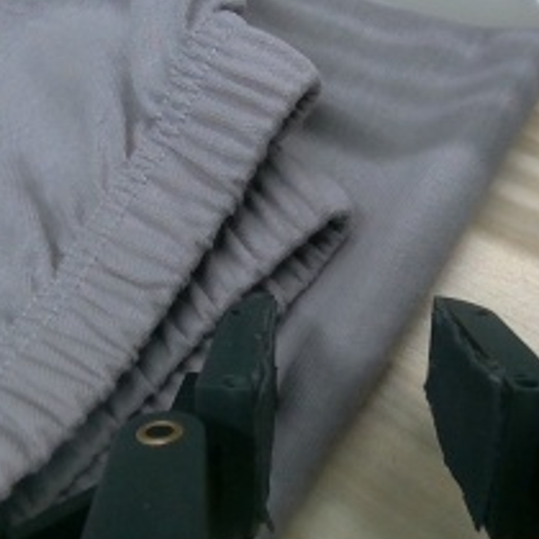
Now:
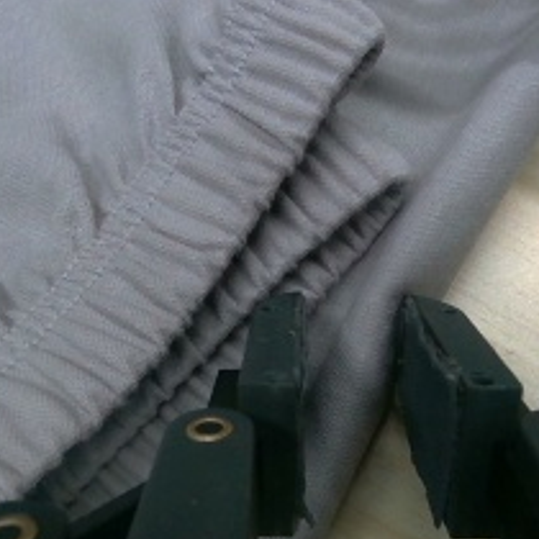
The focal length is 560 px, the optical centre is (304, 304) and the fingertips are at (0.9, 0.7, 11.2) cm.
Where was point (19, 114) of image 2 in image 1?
out of view
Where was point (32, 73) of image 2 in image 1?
out of view
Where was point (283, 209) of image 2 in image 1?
[228, 245]
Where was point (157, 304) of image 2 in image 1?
[106, 340]
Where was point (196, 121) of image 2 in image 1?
[145, 165]
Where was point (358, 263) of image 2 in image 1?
[304, 293]
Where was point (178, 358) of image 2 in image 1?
[129, 389]
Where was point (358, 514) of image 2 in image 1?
[316, 522]
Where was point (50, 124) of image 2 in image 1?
[14, 167]
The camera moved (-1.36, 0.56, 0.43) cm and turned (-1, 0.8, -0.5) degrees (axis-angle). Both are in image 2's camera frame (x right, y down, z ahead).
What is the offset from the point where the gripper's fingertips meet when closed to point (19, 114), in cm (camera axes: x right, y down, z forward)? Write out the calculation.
Match in image 1: out of view, so can't triangulate
Depth by eye ~ 13.3 cm
Right of the camera = (x - centre x) * depth / focal length = (19 - 304) * 13.3 / 560 = -6.8 cm
Down from the camera = (y - centre y) * depth / focal length = (114 - 304) * 13.3 / 560 = -4.5 cm
From the fingertips = (right, down, depth) - fingertips = (-6.8, -4.5, 13.3) - (0.9, 0.7, 11.2) = (-7.7, -5.2, 2.1) cm
Between the fingers? no
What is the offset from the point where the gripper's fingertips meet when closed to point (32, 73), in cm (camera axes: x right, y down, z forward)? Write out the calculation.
Match in image 1: out of view, so can't triangulate
Depth by eye ~ 13.7 cm
Right of the camera = (x - centre x) * depth / focal length = (32 - 304) * 13.7 / 560 = -6.7 cm
Down from the camera = (y - centre y) * depth / focal length = (73 - 304) * 13.7 / 560 = -5.7 cm
From the fingertips = (right, down, depth) - fingertips = (-6.7, -5.7, 13.7) - (0.9, 0.7, 11.2) = (-7.6, -6.4, 2.5) cm
Between the fingers? no
